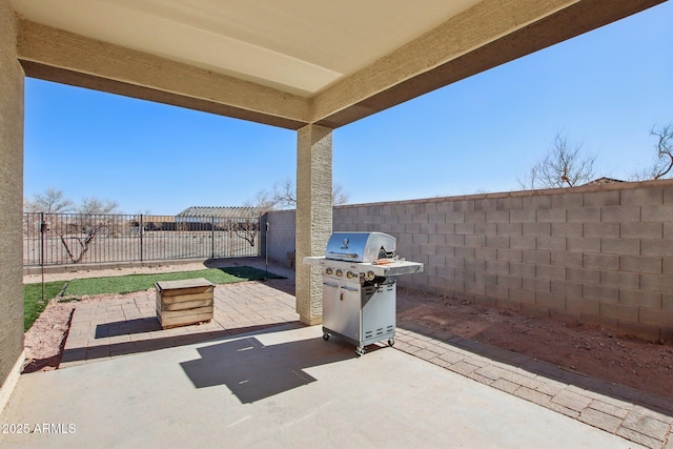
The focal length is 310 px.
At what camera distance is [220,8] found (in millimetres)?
2488

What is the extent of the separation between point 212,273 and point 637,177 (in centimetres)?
1581

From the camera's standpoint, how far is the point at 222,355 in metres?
3.46

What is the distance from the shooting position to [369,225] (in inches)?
322

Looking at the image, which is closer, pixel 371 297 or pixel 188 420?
pixel 188 420

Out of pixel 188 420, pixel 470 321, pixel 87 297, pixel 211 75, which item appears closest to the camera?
pixel 188 420

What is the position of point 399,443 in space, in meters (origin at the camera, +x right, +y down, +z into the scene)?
(0.41, 1.45, 2.02)

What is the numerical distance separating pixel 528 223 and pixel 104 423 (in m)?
5.84

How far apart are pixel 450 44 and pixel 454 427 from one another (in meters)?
3.03

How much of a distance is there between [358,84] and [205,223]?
1115cm

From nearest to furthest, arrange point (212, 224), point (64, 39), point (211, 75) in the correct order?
1. point (64, 39)
2. point (211, 75)
3. point (212, 224)

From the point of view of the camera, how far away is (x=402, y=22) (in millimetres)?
2637

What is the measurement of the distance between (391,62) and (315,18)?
3.14 ft

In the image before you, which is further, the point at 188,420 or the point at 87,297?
the point at 87,297

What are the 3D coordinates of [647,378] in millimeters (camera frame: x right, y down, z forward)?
(3022, 1493, 2977)

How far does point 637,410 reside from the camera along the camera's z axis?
2.41 metres

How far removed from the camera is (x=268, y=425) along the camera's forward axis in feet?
7.25

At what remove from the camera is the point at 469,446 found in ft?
6.58

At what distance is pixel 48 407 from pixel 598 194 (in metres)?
6.51

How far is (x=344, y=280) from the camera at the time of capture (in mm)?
3658

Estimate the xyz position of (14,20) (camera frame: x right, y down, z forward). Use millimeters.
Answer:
(-2748, -1739, 2609)

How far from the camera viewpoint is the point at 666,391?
8.91 ft
